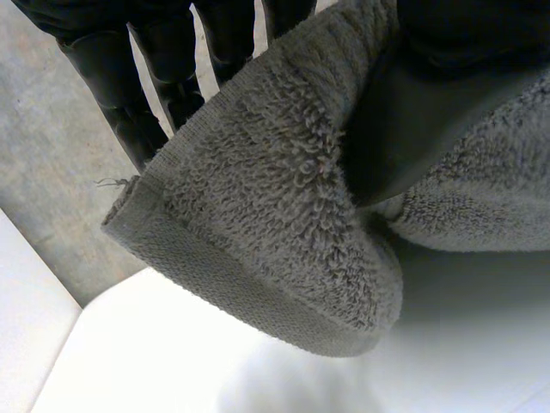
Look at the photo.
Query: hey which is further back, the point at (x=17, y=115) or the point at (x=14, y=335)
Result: the point at (x=17, y=115)
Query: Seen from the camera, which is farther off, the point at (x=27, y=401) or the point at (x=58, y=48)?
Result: the point at (x=58, y=48)
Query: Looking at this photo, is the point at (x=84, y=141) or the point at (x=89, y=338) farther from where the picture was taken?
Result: the point at (x=84, y=141)
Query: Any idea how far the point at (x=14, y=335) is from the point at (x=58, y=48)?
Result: 0.428 m
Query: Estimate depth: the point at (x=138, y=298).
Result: 0.535 m
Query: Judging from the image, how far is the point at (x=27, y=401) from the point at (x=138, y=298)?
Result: 0.181 m
